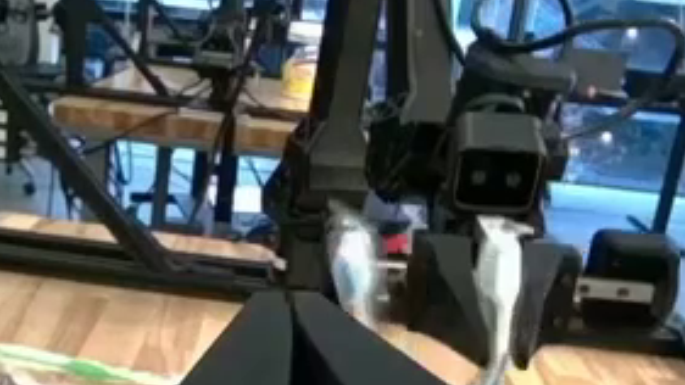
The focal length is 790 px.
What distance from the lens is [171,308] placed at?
698 millimetres

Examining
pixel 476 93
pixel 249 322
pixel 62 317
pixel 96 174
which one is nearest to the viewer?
pixel 249 322

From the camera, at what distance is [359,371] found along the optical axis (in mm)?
81

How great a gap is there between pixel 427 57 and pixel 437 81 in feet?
0.077

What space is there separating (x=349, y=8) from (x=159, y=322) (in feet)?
1.019

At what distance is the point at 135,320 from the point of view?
0.662m

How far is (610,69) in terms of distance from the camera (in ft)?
12.421

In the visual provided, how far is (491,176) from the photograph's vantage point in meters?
0.422

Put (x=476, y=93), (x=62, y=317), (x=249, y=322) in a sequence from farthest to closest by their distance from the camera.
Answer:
(x=62, y=317), (x=476, y=93), (x=249, y=322)

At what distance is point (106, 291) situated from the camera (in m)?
0.710

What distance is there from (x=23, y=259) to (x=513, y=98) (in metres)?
0.494

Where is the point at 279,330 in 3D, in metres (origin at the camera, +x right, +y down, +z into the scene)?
(-0.008, 0.016, 0.091)

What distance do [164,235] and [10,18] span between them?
4.415ft

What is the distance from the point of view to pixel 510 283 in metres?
0.359

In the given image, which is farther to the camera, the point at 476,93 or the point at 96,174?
the point at 96,174

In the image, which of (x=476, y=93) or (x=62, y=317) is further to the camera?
(x=62, y=317)

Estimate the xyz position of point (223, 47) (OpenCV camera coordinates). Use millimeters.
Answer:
(-263, -314, 1711)

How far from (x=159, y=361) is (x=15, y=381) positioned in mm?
113

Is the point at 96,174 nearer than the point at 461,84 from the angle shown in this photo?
No

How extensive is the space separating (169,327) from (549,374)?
322mm

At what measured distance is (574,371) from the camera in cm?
71.1

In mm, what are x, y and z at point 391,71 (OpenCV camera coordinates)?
(32, -86, 582)

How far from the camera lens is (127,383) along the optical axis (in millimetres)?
555
